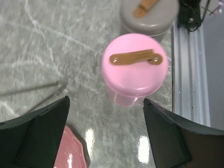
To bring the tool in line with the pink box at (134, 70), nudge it right.
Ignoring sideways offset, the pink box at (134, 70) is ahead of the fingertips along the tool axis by 6.8 centimetres.
